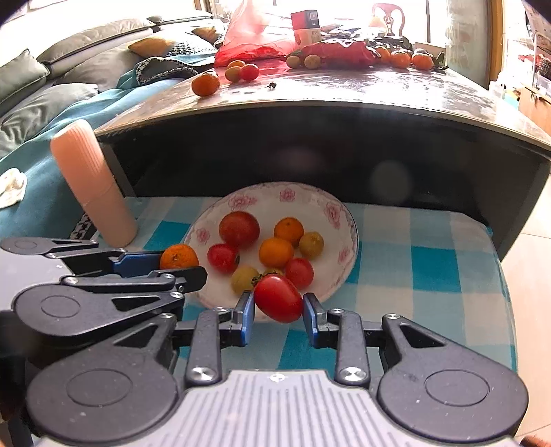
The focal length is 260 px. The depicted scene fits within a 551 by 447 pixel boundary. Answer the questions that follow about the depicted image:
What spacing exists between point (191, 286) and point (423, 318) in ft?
0.67

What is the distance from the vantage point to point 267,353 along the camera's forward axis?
211 mm

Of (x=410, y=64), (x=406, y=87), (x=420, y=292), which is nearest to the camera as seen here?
(x=420, y=292)

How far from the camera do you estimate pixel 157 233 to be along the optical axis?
34.1cm

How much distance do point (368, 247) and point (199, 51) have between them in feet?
4.19

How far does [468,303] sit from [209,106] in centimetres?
33.9

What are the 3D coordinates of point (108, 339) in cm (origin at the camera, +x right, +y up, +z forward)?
(-6.0, -3.6, 7.2)

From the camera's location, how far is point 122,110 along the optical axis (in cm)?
39.1

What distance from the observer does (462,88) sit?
0.27 m

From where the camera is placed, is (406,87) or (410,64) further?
(410,64)

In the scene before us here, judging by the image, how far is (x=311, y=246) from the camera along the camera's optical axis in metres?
0.25

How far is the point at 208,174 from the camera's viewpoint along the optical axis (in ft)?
1.10

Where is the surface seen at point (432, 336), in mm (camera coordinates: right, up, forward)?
(51, -32, 69)

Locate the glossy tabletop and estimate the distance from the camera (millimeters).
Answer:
[378, 86], 241 millimeters

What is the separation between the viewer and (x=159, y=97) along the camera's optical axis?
1.257 feet

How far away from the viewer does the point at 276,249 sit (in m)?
0.24

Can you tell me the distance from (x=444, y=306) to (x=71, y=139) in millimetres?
433

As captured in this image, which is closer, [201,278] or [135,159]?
[201,278]
